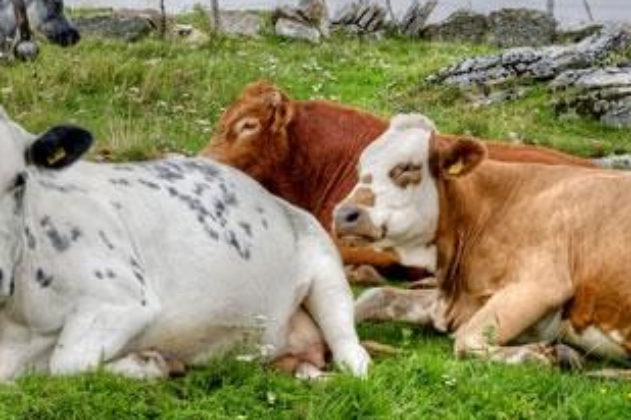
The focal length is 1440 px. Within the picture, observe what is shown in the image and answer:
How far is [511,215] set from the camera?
10623 millimetres

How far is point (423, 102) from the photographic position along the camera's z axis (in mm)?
25042

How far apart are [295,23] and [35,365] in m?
28.7

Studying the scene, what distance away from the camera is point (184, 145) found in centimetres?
1813

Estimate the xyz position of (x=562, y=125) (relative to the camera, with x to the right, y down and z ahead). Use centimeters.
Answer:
(388, -133, 2250)

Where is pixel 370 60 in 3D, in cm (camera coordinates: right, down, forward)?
(120, -326, 3125)

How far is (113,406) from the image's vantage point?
7681 mm

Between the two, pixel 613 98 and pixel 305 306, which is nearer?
pixel 305 306

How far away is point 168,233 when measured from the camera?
910 centimetres

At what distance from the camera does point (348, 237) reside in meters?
10.6

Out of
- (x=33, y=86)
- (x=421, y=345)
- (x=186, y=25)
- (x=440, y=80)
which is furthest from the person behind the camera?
(x=186, y=25)

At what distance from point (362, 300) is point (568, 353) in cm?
222

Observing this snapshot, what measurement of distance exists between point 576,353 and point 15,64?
662 inches

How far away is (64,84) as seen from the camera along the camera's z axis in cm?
2200

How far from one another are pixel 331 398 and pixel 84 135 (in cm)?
205

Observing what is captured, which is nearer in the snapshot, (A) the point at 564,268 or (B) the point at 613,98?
(A) the point at 564,268

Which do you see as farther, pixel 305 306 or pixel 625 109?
pixel 625 109

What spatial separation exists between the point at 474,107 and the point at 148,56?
6316mm

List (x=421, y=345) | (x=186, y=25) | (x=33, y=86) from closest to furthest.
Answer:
(x=421, y=345) < (x=33, y=86) < (x=186, y=25)

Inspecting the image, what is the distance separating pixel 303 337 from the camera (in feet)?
31.9

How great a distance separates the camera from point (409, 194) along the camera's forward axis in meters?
10.7

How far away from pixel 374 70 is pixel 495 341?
66.1 feet

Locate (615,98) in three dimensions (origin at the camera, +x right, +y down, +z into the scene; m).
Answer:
(4.76, -1.77, 22.71)
